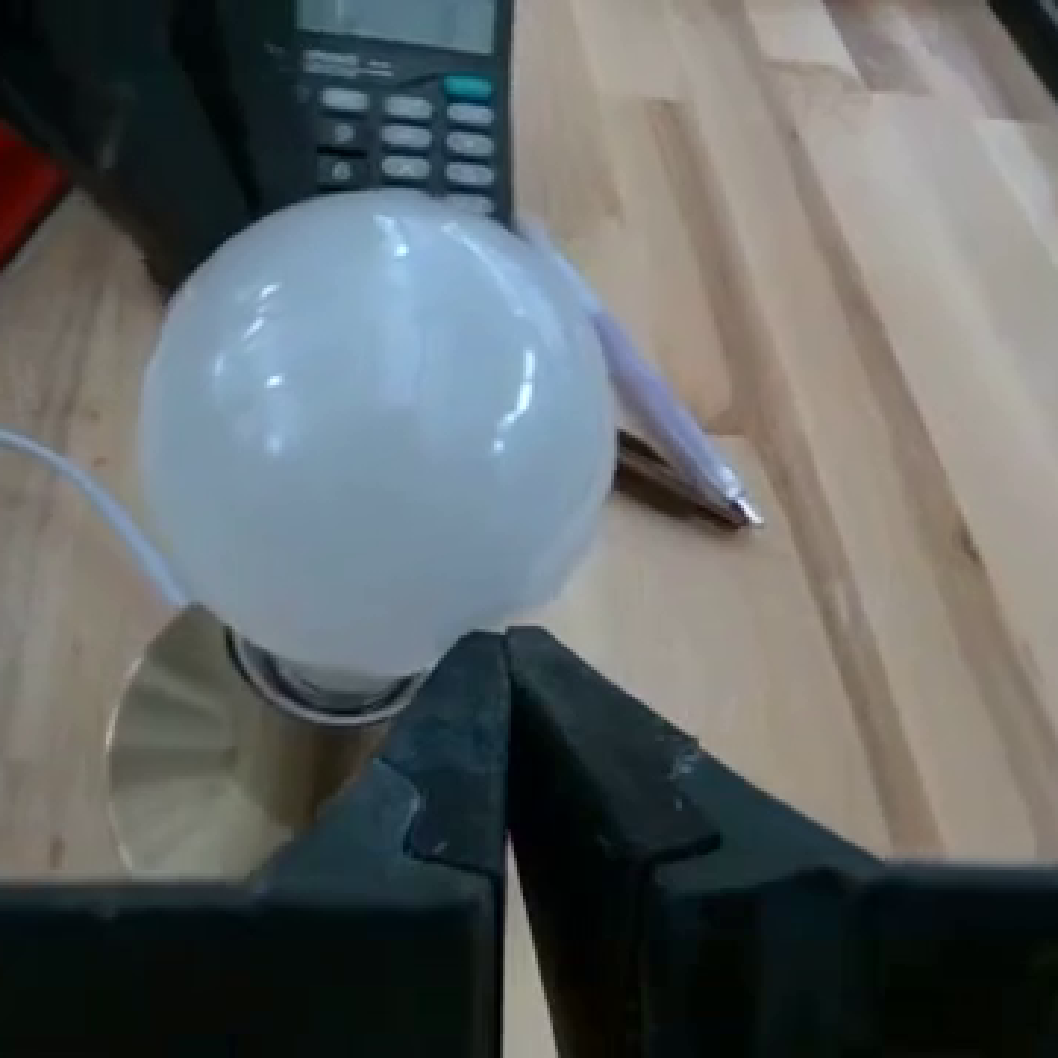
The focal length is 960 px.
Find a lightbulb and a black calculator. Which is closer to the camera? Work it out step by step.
Lightbulb: pixel (377, 421), depth ≈ 10.1 cm
Black calculator: pixel (404, 60), depth ≈ 34.4 cm
Depths: 10.1 < 34.4
Closer to the camera: lightbulb
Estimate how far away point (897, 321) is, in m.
0.34
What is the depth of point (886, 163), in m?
0.40
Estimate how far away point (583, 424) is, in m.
0.11
